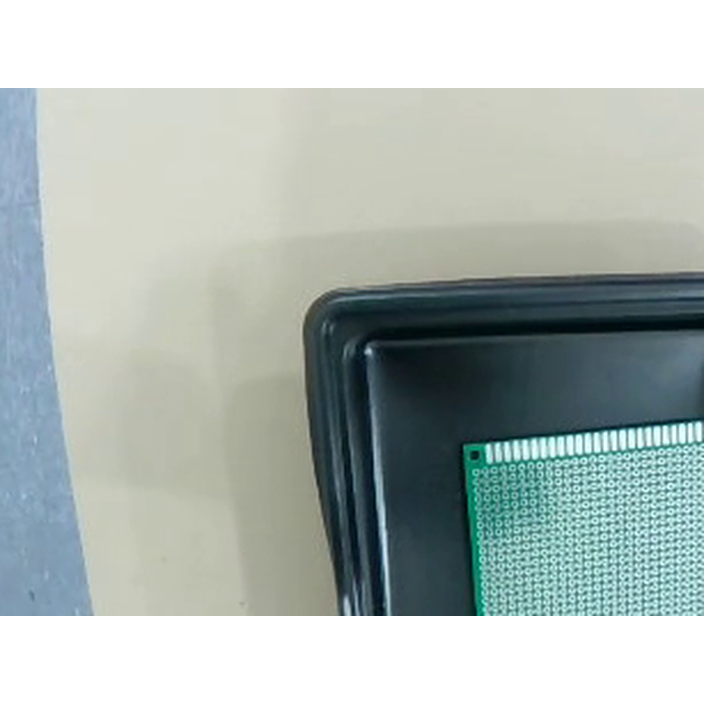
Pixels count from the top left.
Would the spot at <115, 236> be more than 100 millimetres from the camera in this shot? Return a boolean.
True
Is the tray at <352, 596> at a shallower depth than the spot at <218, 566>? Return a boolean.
True
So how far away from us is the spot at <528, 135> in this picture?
211 millimetres
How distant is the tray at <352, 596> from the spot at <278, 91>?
129 millimetres
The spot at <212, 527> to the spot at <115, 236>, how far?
83 millimetres
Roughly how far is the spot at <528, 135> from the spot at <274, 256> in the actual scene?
74 millimetres
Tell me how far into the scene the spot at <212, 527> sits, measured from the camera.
222 millimetres
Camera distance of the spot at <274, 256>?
215 millimetres
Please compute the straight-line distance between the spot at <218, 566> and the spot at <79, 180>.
112 millimetres
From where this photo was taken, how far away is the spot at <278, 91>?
211 millimetres
